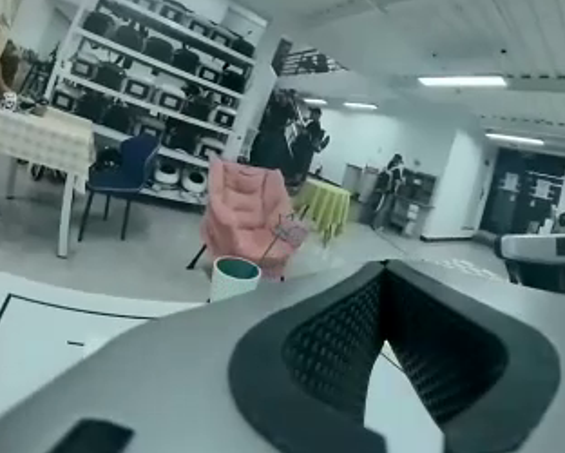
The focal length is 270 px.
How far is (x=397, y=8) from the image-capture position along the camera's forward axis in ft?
6.218

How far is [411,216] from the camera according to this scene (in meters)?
4.931

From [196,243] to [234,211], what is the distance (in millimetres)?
776

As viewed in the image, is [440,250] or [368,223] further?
[368,223]

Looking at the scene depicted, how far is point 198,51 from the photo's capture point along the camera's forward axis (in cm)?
302.9

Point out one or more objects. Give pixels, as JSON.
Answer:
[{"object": "cup", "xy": [234, 274]}]

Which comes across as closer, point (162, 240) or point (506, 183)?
point (162, 240)

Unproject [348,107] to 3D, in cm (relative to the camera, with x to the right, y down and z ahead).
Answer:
(133.8, -251.7, 538.9)

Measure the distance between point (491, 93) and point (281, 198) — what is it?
149.16 inches

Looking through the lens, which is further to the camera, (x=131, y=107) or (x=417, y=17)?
(x=131, y=107)

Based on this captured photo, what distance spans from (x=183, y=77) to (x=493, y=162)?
5.502 m

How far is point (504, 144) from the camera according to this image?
3991 millimetres

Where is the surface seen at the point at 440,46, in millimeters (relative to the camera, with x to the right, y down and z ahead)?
(1884, -2182, 2465)

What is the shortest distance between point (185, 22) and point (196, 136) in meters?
1.280

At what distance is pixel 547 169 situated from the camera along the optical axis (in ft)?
11.233

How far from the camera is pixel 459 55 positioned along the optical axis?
2.484 metres

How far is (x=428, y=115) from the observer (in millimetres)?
4256

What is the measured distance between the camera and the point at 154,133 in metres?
2.975
